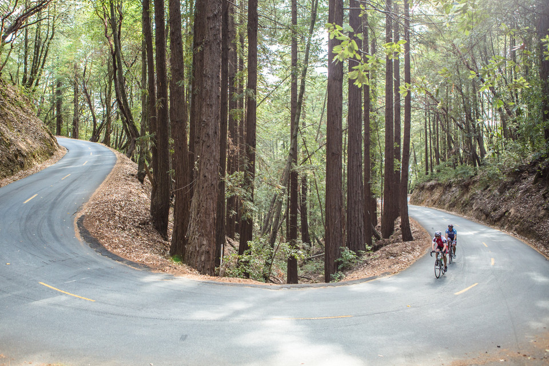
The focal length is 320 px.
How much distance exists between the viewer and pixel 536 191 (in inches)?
743

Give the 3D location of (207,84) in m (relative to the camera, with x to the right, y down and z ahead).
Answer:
(-2.09, -3.07, 9.98)

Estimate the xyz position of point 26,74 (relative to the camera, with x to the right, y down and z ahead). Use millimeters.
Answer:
(-24196, -10608, 31250)

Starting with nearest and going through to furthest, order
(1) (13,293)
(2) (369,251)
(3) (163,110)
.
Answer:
(1) (13,293), (3) (163,110), (2) (369,251)

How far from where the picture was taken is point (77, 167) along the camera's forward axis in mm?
22703

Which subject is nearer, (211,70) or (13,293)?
(13,293)

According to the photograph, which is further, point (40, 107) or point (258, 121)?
point (40, 107)

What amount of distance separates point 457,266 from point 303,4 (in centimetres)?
1657

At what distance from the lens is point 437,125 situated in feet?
125

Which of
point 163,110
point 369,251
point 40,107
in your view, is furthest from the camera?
point 40,107

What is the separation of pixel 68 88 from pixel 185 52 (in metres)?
30.9

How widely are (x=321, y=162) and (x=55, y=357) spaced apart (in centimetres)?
2202

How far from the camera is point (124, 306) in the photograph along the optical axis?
20.3 feet

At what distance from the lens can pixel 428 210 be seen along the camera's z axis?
32.7m

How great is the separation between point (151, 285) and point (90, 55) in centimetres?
3540

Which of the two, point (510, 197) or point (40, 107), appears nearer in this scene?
point (510, 197)

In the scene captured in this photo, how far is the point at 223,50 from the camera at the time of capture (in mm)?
13359

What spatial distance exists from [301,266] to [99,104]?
38066 millimetres

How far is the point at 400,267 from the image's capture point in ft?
40.7

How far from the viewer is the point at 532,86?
1579 centimetres

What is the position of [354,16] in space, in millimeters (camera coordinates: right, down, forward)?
(3383, -7045, 13609)

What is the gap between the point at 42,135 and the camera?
2411 centimetres

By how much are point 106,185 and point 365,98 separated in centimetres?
1581
